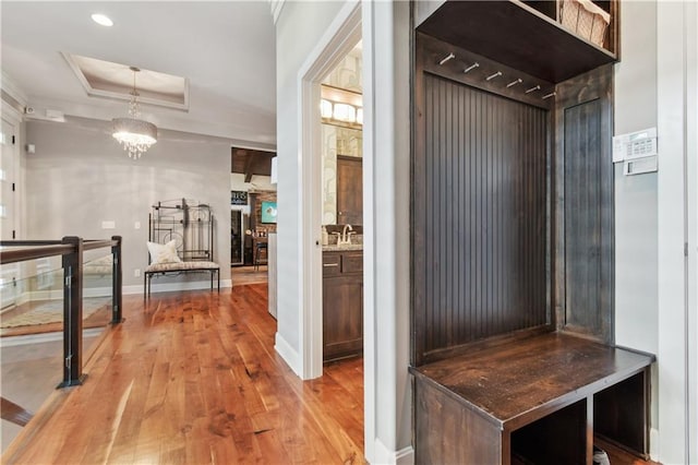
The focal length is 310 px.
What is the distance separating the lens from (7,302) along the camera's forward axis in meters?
1.95

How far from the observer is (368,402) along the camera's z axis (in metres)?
1.41

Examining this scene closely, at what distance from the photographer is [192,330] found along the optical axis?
326cm

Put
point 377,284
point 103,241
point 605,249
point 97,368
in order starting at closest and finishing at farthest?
1. point 377,284
2. point 605,249
3. point 97,368
4. point 103,241

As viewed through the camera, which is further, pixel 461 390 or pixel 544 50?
pixel 544 50

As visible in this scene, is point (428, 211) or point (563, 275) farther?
point (563, 275)

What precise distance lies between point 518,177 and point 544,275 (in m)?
0.59

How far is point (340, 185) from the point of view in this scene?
10.3ft

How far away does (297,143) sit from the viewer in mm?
2297

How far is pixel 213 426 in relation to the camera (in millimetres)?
1649

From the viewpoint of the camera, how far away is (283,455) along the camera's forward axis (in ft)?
4.72

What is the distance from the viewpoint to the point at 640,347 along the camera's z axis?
4.87 feet

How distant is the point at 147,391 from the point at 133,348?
94cm

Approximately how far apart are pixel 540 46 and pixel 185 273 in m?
5.67

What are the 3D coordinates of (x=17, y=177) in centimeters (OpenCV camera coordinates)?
(-458, -76, 435)

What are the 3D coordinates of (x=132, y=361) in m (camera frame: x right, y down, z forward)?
(-1.70, 1.01, 2.46)

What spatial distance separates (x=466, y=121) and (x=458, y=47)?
1.12 feet

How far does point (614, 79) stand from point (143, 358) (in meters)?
3.60

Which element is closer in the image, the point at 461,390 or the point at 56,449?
the point at 461,390

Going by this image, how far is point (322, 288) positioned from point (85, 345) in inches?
83.2

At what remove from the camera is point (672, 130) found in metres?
1.35

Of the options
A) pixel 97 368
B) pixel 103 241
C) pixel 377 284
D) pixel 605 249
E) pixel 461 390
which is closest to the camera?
pixel 461 390

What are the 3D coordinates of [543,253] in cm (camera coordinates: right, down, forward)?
(111, 12, 179)
